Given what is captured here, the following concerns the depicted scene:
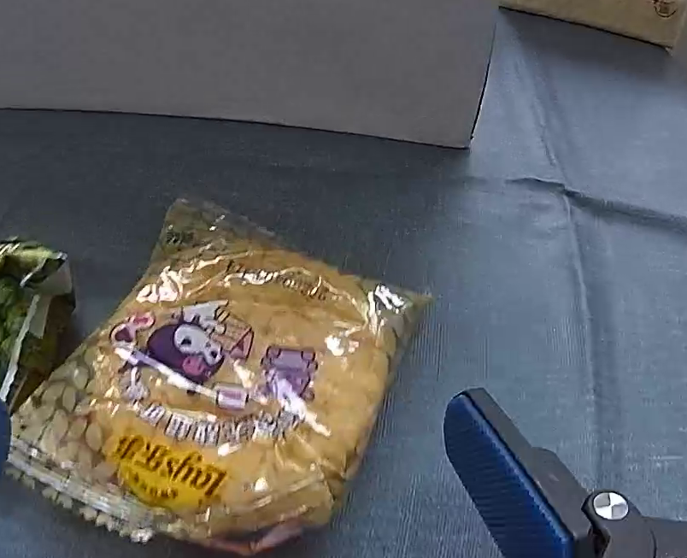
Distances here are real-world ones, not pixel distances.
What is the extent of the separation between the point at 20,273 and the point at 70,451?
0.048 metres

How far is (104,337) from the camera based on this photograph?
125 mm

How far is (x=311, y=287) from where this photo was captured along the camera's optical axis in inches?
5.47

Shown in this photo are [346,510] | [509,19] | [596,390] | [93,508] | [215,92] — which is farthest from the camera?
[509,19]

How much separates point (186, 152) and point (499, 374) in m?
0.139

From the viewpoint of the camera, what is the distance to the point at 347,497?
0.125 meters

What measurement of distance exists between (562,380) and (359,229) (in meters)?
0.082

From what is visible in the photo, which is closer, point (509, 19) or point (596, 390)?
point (596, 390)

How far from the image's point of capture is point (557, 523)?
0.244 ft

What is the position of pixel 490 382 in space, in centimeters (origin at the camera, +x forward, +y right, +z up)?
(14.6, 4.3, -2.9)

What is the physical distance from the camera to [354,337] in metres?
0.132

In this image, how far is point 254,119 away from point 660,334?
17.5cm

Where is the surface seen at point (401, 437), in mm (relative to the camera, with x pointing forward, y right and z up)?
(136, 17, -42)

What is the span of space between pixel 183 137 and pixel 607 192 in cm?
17.5

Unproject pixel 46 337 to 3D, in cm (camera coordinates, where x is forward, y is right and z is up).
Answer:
(12.6, -8.0, -1.7)

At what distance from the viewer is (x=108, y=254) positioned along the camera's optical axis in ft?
0.532

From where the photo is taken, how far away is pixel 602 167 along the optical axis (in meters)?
0.203

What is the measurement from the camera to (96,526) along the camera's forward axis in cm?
11.3

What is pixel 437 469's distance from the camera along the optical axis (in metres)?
0.131

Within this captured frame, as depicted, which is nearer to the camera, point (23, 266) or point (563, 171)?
point (23, 266)

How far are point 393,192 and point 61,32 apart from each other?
146 mm

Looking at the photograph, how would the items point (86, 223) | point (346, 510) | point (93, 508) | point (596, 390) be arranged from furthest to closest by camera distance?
point (86, 223) → point (596, 390) → point (346, 510) → point (93, 508)

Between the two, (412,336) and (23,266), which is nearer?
(23,266)
